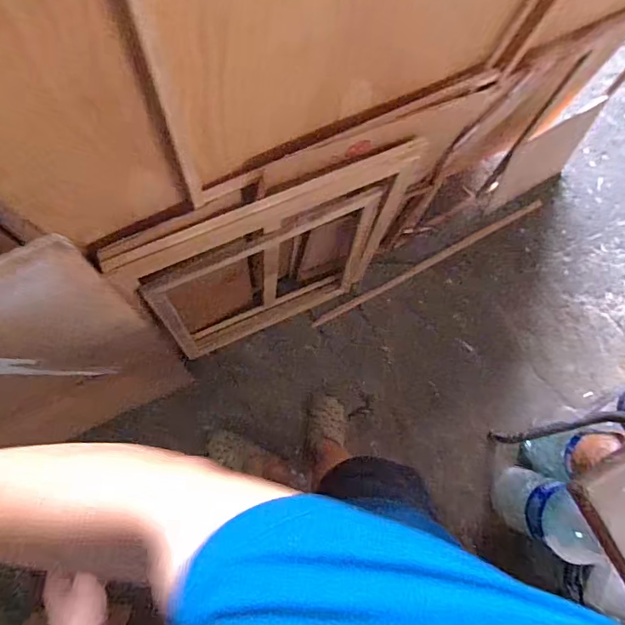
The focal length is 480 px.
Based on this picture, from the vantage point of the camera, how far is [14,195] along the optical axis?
0.547m

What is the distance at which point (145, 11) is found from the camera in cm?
39.0

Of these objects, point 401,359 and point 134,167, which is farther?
point 401,359

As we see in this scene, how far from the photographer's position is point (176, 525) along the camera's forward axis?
289 millimetres

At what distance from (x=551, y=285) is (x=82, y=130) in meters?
1.432

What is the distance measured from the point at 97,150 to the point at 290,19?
0.264 m

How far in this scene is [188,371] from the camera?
1.243 metres

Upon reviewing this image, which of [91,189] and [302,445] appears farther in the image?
[302,445]

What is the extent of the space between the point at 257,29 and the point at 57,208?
344 millimetres

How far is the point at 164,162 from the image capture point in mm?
624

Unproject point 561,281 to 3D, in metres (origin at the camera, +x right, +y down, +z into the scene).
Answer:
(0.757, -0.098, 1.554)

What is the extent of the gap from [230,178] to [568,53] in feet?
2.323

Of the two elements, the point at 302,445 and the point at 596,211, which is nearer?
the point at 302,445

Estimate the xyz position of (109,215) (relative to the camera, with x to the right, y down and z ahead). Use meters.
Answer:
(-0.302, -0.143, 0.687)

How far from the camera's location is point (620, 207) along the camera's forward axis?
5.174 ft

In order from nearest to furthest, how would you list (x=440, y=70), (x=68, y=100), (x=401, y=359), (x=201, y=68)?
1. (x=68, y=100)
2. (x=201, y=68)
3. (x=440, y=70)
4. (x=401, y=359)

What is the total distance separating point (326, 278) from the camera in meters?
1.298

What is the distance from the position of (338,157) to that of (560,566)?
1129 mm

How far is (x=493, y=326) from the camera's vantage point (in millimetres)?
1515

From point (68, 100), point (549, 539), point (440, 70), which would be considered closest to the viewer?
point (68, 100)

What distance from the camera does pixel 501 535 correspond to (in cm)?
139.5

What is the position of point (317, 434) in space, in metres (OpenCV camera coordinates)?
(0.007, 0.349, 1.396)

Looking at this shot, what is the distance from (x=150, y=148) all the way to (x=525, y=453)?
4.377 ft
